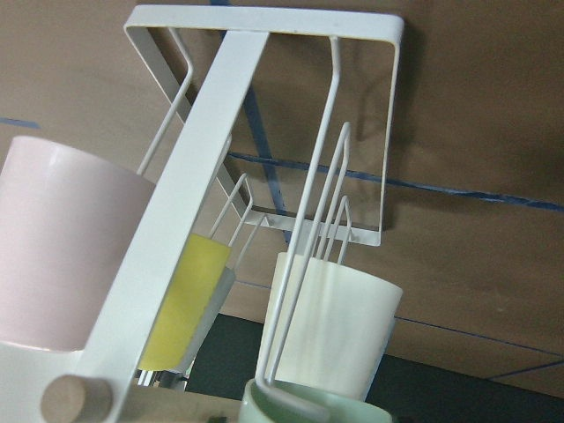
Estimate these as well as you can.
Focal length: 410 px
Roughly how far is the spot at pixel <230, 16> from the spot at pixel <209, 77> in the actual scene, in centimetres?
About 3.3 centimetres, straight-line.
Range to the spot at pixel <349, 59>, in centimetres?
Somewhere near 20.1 centimetres.
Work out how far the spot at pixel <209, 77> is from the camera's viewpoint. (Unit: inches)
It's roughly 6.9 inches from the lens.
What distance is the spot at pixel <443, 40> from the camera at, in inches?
Depth: 7.0 inches.
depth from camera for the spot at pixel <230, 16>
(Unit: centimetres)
18.6 centimetres, roughly.
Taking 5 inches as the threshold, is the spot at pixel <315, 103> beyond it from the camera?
Yes.
